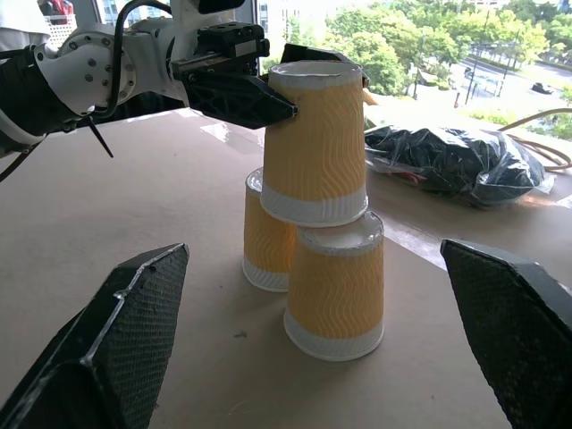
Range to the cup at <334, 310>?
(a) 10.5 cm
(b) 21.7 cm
(b) 21.7 cm
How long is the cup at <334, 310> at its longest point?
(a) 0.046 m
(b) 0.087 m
(b) 0.087 m
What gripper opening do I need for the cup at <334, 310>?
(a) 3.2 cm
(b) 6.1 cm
(b) 6.1 cm
